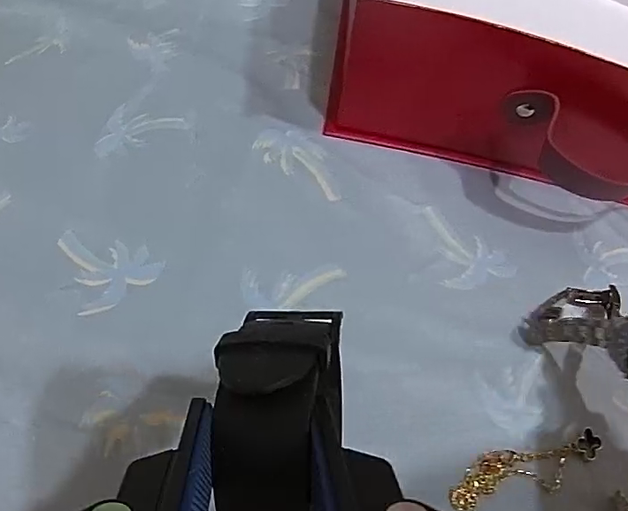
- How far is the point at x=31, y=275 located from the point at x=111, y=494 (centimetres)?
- roughly 10.5 cm
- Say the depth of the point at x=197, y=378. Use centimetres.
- roughly 20.2 cm
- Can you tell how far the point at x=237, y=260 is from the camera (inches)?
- roughly 9.4 in
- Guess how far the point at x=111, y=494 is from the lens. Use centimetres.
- roughly 16.9 cm
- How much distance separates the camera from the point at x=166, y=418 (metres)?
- roughly 0.190 m
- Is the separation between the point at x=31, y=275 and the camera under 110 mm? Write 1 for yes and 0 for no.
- 0
